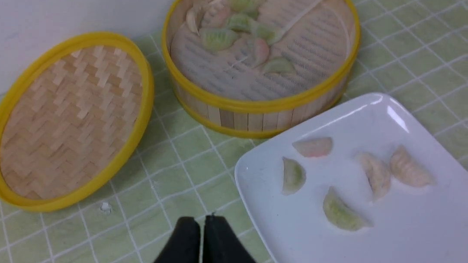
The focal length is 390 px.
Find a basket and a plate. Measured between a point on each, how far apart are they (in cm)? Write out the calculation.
Basket: at (71, 119), depth: about 55.4 cm
Plate: at (399, 259), depth: about 41.7 cm
Offset across the image: about 42.4 cm
Depth offset = 55.4 - 41.7 = 13.7 cm
Distance = sqrt(offset across the image^2 + depth offset^2) = sqrt(42.4^2 + 13.7^2) = 44.6 cm
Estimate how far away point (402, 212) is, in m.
0.44
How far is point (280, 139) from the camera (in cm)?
49.3
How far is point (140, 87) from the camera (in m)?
0.50
